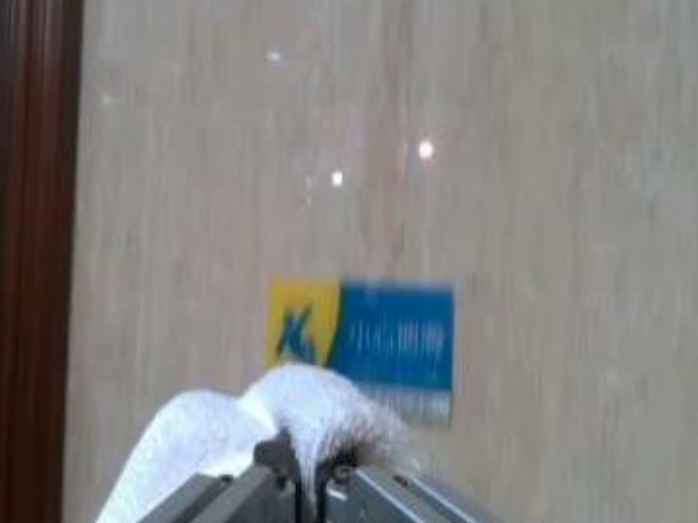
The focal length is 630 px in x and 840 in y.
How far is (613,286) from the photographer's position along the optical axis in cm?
37.1

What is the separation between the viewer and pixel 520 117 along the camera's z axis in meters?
0.386

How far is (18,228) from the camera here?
0.454 metres

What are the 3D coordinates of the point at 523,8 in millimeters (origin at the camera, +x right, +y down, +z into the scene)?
(102, -112, 389)

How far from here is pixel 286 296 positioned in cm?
41.1

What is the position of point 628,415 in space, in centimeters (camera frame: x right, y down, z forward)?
(15.1, 6.3, 36.5)

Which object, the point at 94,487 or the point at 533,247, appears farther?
the point at 94,487

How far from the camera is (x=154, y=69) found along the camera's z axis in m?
0.442

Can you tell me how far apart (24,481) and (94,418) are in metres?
0.059

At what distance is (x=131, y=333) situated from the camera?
0.435 m

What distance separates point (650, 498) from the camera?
361 mm

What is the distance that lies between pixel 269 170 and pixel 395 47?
10.0 centimetres

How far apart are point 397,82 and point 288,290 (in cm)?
12.0

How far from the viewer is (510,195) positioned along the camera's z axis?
1.263ft

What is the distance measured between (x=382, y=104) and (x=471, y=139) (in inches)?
2.25

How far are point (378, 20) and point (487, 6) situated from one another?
66 millimetres

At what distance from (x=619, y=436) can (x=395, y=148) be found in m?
0.175

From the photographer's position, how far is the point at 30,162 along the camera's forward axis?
444 millimetres

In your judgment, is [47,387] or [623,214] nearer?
[623,214]

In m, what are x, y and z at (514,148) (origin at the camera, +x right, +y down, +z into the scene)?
(0.095, -0.050, 0.386)

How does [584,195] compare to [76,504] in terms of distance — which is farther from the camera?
[76,504]
